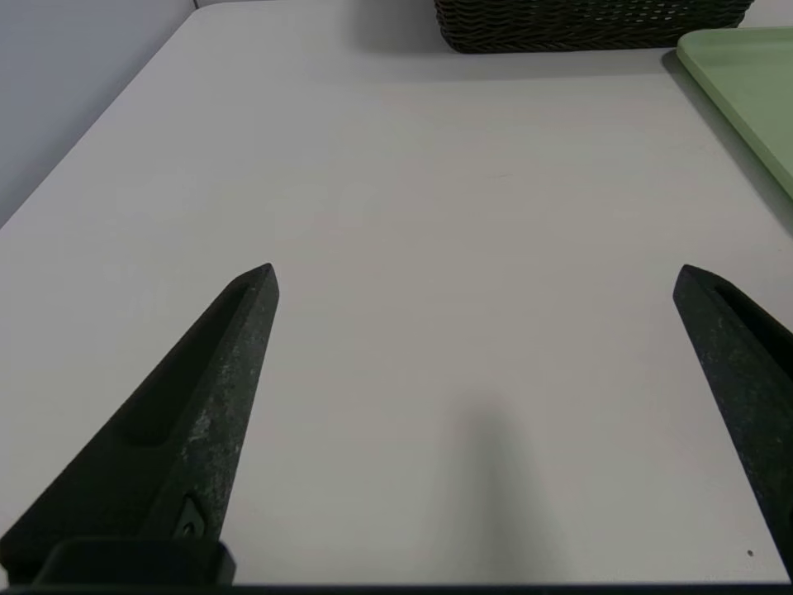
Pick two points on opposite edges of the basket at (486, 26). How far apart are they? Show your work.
Actual span ≈ 22.7 cm
Edges: (440, 26), (733, 26)
Span in pixels = 733 - 440 = 293 px
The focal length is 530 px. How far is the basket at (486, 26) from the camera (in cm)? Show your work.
Depth = focal length * actual span / span in pixels = 530 * 22.7 / 293 = 41.1 cm
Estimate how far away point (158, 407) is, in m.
0.079
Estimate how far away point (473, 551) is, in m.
0.167
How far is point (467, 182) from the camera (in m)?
0.306
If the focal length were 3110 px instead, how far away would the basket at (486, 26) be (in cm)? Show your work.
Depth = focal length * actual span / span in pixels = 3110 * 22.7 / 293 = 240.9 cm
